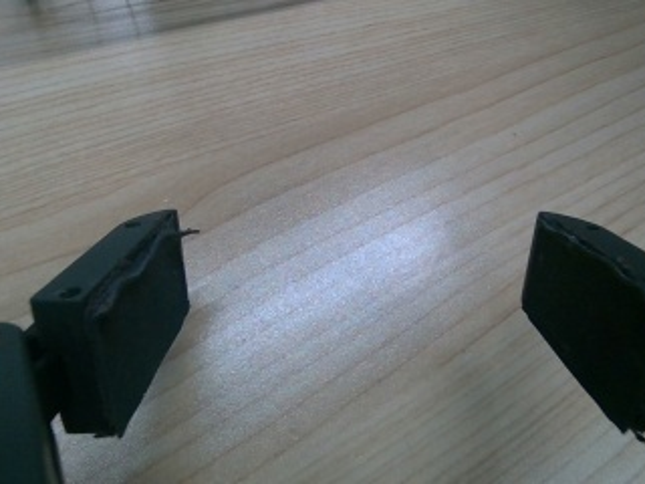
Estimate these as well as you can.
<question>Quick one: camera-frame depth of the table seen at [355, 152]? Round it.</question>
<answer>around 14 centimeters</answer>
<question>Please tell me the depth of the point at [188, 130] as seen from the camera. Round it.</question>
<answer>around 14 centimeters</answer>
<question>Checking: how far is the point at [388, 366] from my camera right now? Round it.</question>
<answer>around 11 centimeters</answer>
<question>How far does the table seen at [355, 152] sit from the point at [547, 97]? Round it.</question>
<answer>around 9 centimeters</answer>
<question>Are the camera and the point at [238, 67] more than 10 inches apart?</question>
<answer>nope</answer>
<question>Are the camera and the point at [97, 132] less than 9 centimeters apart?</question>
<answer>nope</answer>
